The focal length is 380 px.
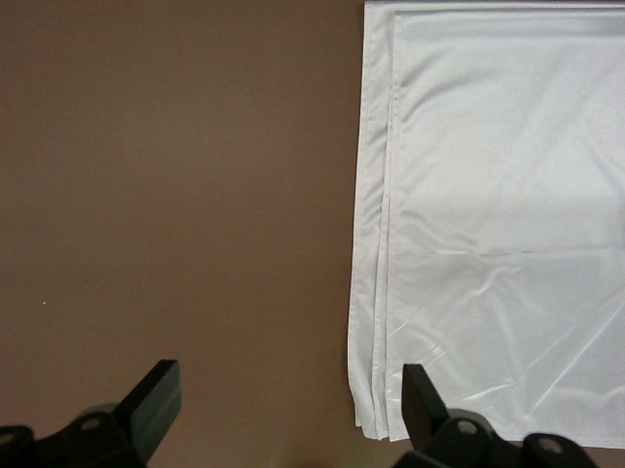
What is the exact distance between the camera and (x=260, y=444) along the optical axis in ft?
2.197

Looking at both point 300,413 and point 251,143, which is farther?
point 300,413

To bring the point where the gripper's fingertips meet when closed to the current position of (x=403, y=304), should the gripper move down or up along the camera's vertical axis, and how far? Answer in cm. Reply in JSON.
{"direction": "down", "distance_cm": 4.6}

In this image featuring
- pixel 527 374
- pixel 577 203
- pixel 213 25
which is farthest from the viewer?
pixel 527 374

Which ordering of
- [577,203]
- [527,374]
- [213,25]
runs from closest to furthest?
[213,25]
[577,203]
[527,374]

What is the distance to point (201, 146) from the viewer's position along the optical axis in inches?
22.69

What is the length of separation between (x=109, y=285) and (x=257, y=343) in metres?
0.261

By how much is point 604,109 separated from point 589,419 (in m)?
0.512

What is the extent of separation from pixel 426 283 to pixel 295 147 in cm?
29.8

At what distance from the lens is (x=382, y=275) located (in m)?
0.606

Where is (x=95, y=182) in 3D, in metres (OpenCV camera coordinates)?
(-0.345, -0.087, 0.589)

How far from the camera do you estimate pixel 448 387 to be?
2.091ft

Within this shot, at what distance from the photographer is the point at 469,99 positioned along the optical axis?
21.89 inches

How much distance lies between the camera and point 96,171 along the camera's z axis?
0.585 meters

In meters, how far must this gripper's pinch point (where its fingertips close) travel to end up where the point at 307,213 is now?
0.440

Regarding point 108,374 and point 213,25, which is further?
point 108,374

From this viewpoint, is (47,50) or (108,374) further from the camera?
(108,374)

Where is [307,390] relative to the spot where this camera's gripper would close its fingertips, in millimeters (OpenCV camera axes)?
(-4, 200, 484)

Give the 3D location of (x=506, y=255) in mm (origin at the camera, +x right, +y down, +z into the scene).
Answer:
(303, 28, 598)

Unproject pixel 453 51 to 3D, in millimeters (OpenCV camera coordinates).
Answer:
(200, -271, 543)

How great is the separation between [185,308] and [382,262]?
1.089ft

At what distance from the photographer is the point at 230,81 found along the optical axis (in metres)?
0.558

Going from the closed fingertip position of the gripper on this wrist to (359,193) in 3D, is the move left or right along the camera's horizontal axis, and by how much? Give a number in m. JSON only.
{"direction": "right", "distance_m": 0.079}

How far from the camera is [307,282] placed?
2.009ft

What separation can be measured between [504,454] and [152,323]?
2.055 ft

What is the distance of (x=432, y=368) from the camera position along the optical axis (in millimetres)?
632

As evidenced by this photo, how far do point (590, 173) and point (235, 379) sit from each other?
0.657 meters
